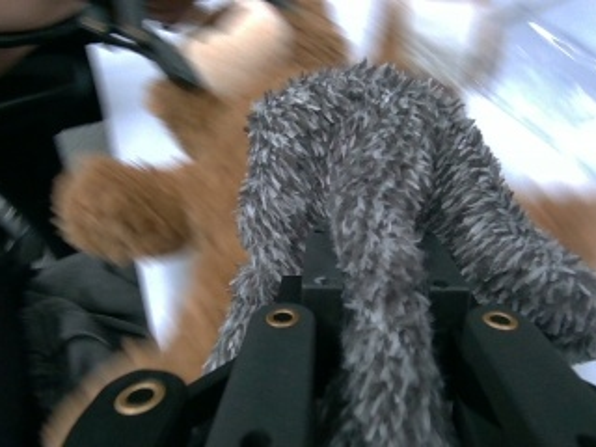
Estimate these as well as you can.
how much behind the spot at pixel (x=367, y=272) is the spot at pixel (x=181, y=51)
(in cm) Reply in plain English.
Around 16.0 cm deeper.
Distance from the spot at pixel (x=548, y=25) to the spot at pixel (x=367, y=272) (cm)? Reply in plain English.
Looks like 40.7 cm.
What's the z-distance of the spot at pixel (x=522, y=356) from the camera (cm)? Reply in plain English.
Maybe 5.9 cm.
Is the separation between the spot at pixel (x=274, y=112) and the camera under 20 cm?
Yes
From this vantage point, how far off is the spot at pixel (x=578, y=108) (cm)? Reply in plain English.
29.1 cm from the camera.
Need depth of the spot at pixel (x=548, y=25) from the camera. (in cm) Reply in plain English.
Maybe 36.0 cm.
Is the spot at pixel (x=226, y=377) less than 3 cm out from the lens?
No
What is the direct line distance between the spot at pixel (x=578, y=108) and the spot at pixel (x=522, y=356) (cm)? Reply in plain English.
Approximately 31.2 cm.
